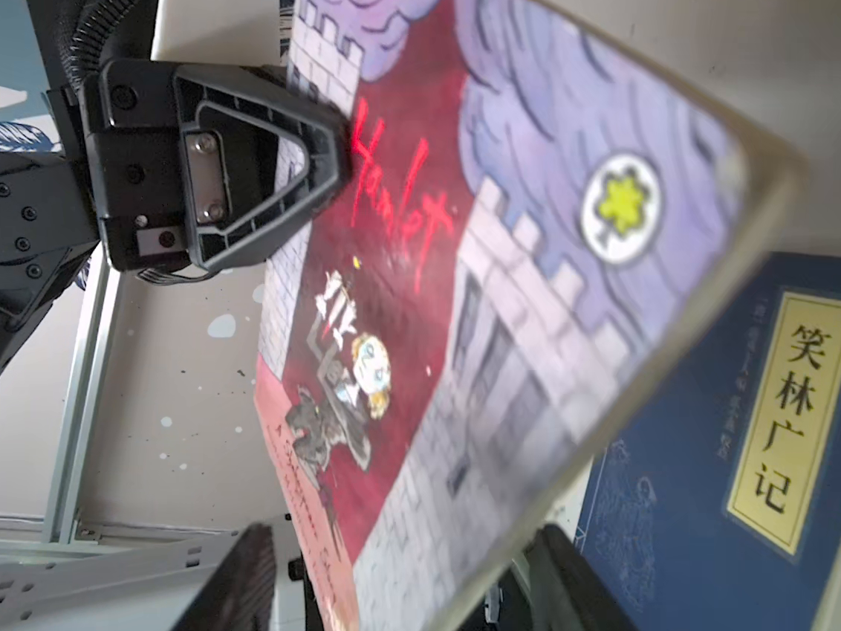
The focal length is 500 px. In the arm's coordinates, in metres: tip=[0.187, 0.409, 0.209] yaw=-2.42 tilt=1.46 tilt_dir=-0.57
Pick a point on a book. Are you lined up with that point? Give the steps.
Book: at (556, 215)
Where the gripper would land if lowered straight down: (476, 559)
Offset right in the picture ≈ 0.058 m
Offset up in the picture ≈ 0.027 m
Picture right, in the arm's axes = (cos(yaw), sin(yaw)) = (cos(-2.42), sin(-2.42)) = (-0.751, -0.661)
Picture up, in the arm's axes = (-sin(yaw), cos(yaw)) = (0.661, -0.751)
Move = offset right × picture right + offset up × picture up = 0.058 × (-0.751, -0.661) + 0.027 × (0.661, -0.751) = (-0.026, -0.059) m
Target = tip + move = (0.187, 0.409) + (-0.026, -0.059) = (0.161, 0.350) m
Distance to move = √((-0.026)² + (-0.059)²) = 0.064 m
Lined up (within 0.02 m)? 0.064 ≥ 0.02, so no
